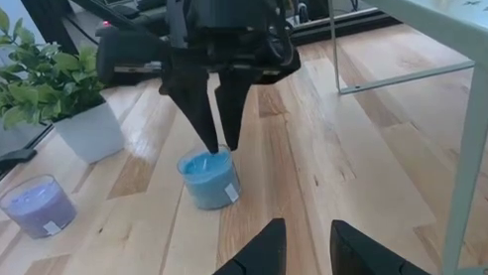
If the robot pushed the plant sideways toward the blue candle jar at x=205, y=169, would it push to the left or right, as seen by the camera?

Right

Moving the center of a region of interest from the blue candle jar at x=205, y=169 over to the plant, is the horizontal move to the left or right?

Left

